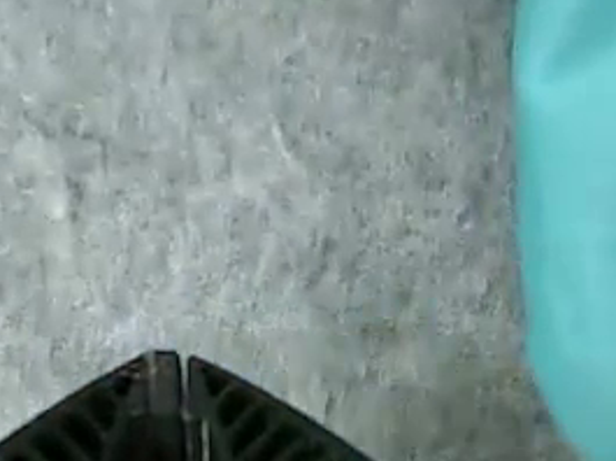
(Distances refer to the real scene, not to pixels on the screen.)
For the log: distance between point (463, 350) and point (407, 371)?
The distance is about 1.2 centimetres.
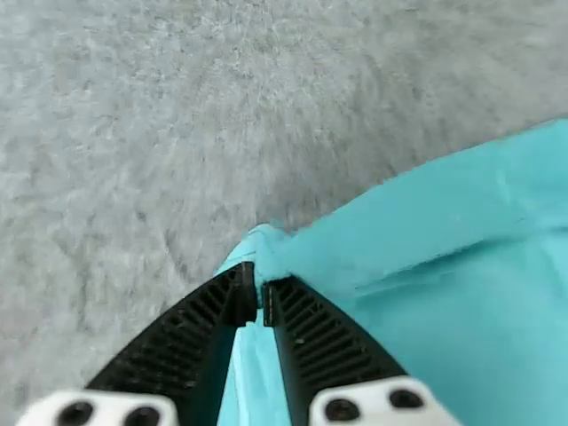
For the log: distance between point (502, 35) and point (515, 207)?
The distance is about 8.4 centimetres.
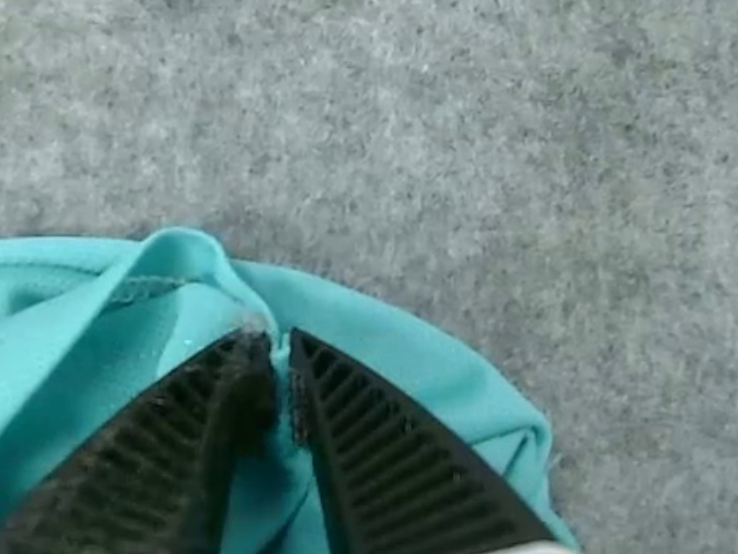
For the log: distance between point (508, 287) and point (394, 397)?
The distance is about 5.6 centimetres.
